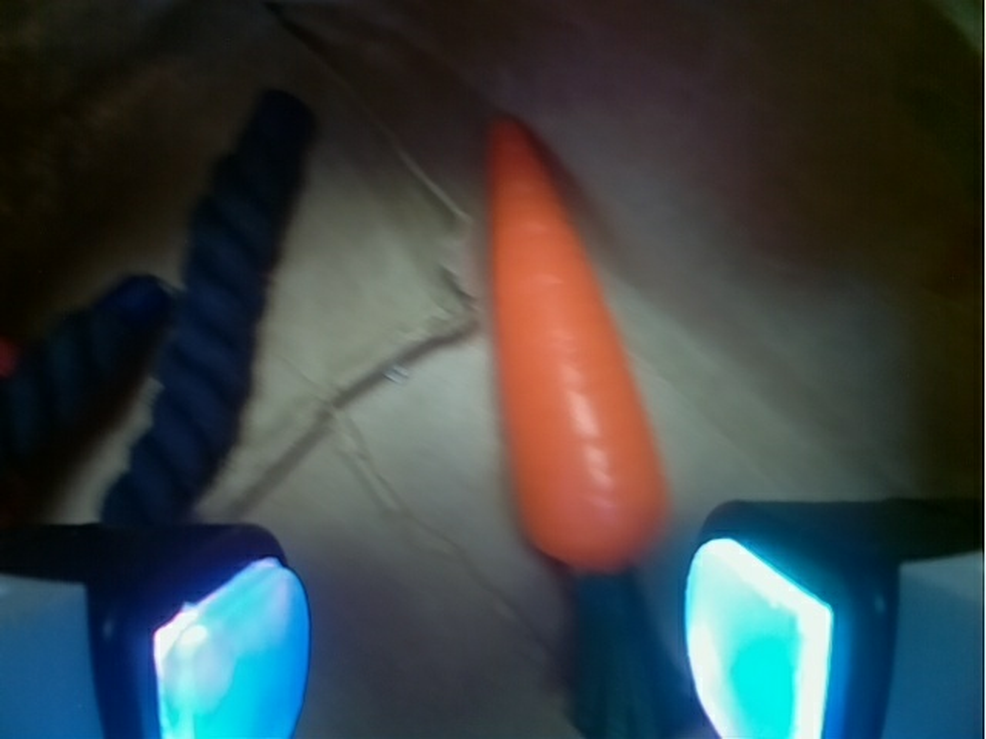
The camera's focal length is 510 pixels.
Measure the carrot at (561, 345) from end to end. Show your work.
Physical size ≈ 9.5 cm
Endpoints: (519, 126), (606, 571)
Apparent size = √((606 - 519)² + (571 - 126)²) = 453 px
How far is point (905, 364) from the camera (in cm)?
9.8
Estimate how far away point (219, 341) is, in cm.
10.4
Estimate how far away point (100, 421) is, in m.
0.11
